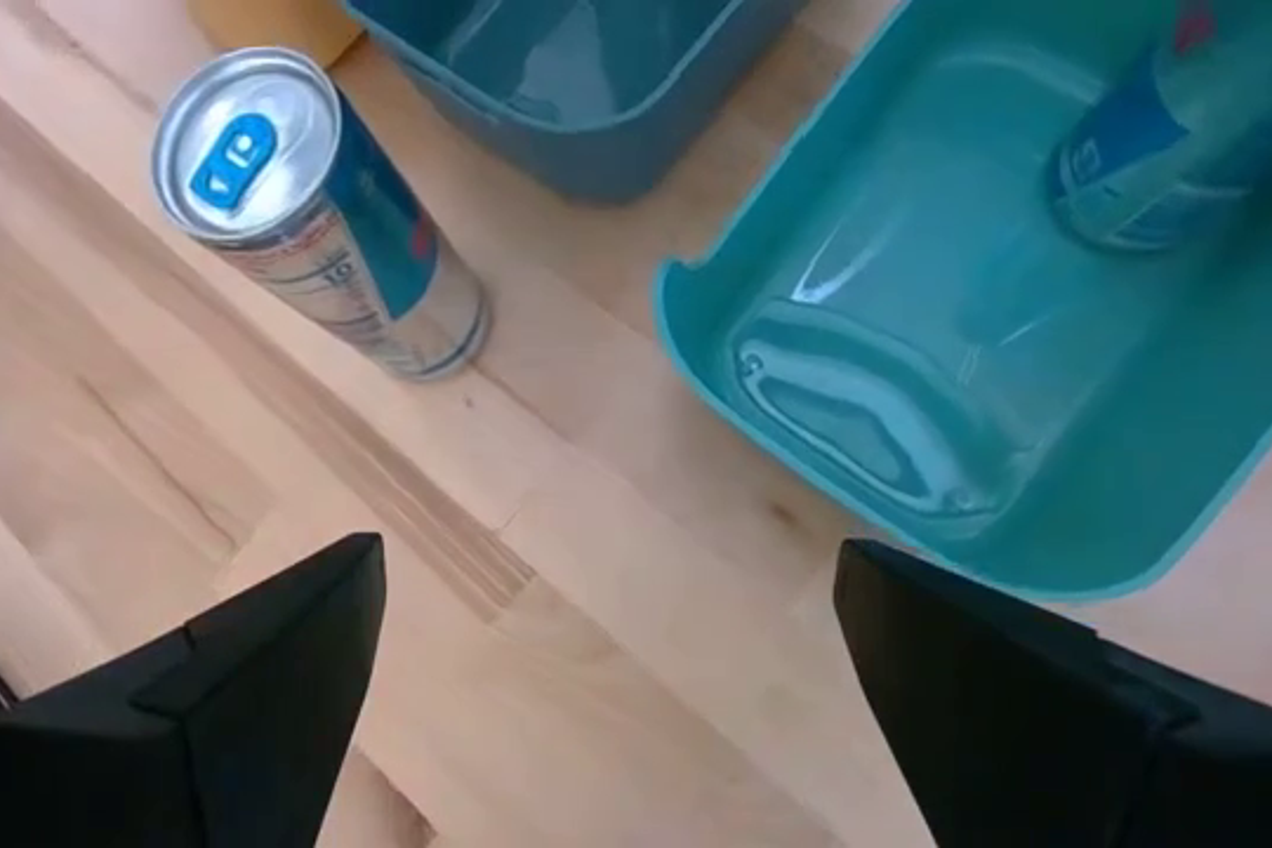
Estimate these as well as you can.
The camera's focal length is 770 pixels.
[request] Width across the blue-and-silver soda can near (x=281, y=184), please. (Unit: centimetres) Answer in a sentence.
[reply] Width-wise, the blue-and-silver soda can near (x=281, y=184) comes in at 4.7 cm.
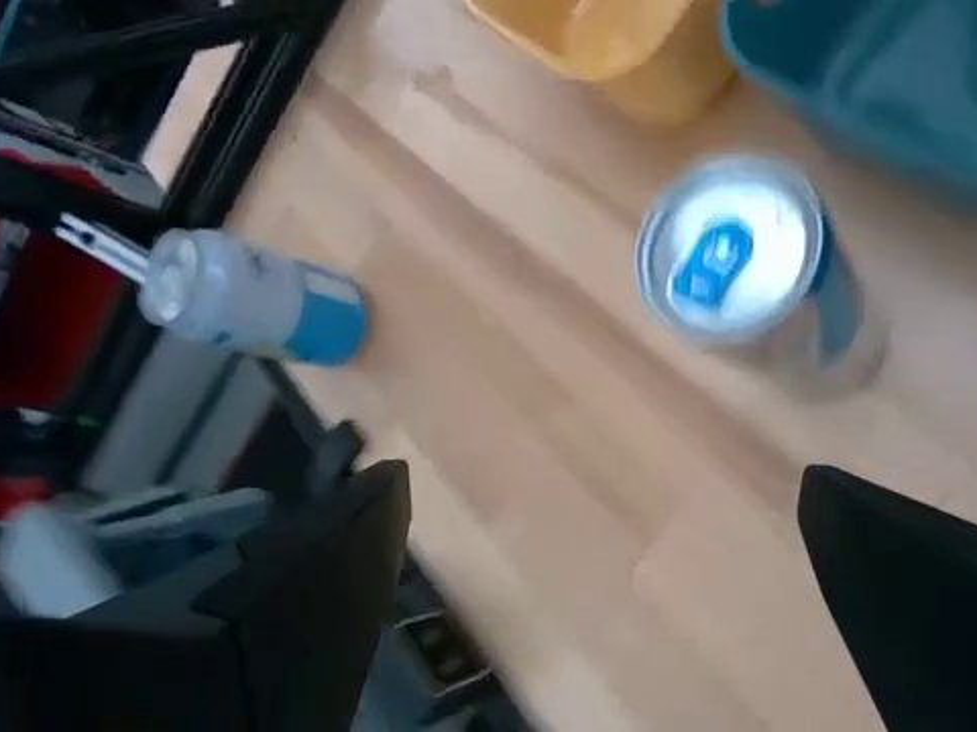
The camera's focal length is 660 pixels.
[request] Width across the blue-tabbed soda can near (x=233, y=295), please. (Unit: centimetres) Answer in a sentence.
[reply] Width-wise, the blue-tabbed soda can near (x=233, y=295) comes in at 6.0 cm.
